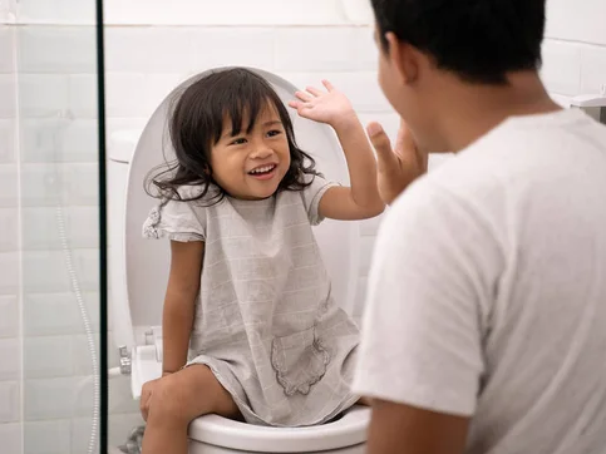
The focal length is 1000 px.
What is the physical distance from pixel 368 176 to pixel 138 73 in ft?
2.12

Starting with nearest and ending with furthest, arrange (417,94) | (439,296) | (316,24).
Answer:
(439,296) → (417,94) → (316,24)

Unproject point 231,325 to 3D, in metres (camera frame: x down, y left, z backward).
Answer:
(0.17, 0.12, -1.72)

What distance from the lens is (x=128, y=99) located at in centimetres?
209

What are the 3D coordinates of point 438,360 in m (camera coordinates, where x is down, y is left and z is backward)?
(0.11, -0.11, -0.80)

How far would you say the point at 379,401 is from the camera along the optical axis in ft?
2.75

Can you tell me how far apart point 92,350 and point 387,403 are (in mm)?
306

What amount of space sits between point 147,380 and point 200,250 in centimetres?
25

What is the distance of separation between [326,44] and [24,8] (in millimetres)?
800

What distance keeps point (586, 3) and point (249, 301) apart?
0.80 m

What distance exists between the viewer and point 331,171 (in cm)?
185

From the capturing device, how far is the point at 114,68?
209 centimetres

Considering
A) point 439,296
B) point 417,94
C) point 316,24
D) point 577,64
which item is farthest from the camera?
point 316,24

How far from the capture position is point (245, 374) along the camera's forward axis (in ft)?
5.46

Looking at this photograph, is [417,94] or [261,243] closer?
[417,94]

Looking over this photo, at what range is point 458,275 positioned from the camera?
789 millimetres

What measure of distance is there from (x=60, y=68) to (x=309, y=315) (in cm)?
75

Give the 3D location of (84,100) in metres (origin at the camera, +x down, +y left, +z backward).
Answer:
(-0.12, 0.20, -0.94)

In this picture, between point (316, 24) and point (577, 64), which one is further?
point (316, 24)

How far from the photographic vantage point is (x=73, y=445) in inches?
44.6

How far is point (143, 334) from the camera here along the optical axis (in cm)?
184

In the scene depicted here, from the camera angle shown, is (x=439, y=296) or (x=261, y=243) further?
(x=261, y=243)

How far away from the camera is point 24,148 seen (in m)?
1.64
